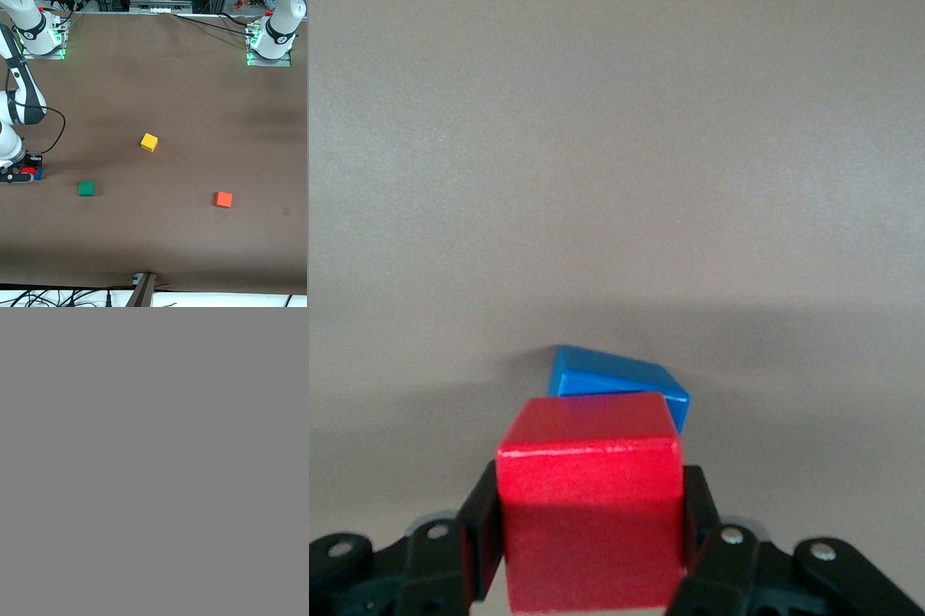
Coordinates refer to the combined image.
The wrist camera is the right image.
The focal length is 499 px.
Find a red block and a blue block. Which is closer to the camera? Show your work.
Red block: pixel (591, 514), depth ≈ 13.7 cm
Blue block: pixel (618, 381), depth ≈ 18.9 cm
Comparison: 13.7 < 18.9
Answer: red block
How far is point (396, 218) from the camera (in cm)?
20.6
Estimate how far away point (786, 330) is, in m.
0.240
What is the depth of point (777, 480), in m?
0.250
